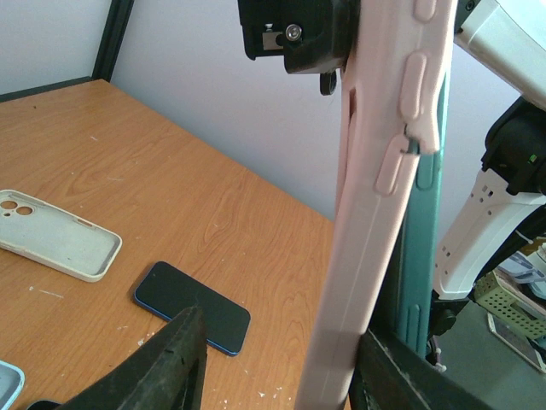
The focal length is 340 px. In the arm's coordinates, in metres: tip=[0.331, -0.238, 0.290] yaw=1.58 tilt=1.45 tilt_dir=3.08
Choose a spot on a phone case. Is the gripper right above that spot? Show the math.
Phone case: pixel (38, 231)
Going straight down, the gripper lands at: (275, 328)
Offset right in the picture ≈ -0.166 m
Offset up in the picture ≈ 0.243 m
Picture right, in the arm's axes = (cos(yaw), sin(yaw)) = (cos(1.58), sin(1.58)) = (-0.009, 1.000)
Picture up, in the arm's axes = (-sin(yaw), cos(yaw)) = (-1.000, -0.009)
Move = offset right × picture right + offset up × picture up = -0.166 × (-0.009, 1.000) + 0.243 × (-1.000, -0.009) = (-0.242, -0.168) m
New position = tip + move = (0.331, -0.238) + (-0.242, -0.168) = (0.089, -0.406) m
Distance to move = √((-0.242)² + (-0.168)²) = 0.295 m
Lined up (within 0.02 m)? 0.295 ≥ 0.02, so no
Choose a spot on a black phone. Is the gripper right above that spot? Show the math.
Black phone: pixel (167, 290)
Going straight down, the gripper lands at: (275, 328)
Offset right in the picture ≈ -0.004 m
Offset up in the picture ≈ 0.226 m
Picture right, in the arm's axes = (cos(yaw), sin(yaw)) = (cos(1.58), sin(1.58)) = (-0.009, 1.000)
Picture up, in the arm's axes = (-sin(yaw), cos(yaw)) = (-1.000, -0.009)
Move = offset right × picture right + offset up × picture up = -0.004 × (-0.009, 1.000) + 0.226 × (-1.000, -0.009) = (-0.226, -0.006) m
New position = tip + move = (0.331, -0.238) + (-0.226, -0.006) = (0.105, -0.244) m
Distance to move = √((-0.226)² + (-0.006)²) = 0.226 m
Lined up (within 0.02 m)? 0.226 ≥ 0.02, so no
